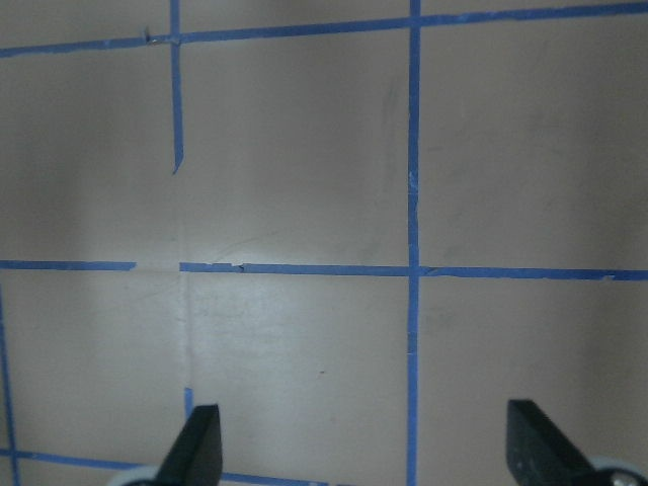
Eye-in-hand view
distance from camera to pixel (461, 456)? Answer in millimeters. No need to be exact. Looks like 481 mm.
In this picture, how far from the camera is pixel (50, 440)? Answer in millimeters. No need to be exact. 567 mm from the camera.
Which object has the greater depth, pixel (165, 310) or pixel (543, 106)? Pixel (165, 310), it's more distant.
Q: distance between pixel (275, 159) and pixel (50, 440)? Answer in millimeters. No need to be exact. That's roughly 439 mm.
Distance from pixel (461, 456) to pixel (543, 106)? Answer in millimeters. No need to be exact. Approximately 352 mm.
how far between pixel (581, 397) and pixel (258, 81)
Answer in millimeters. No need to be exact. approx 445 mm
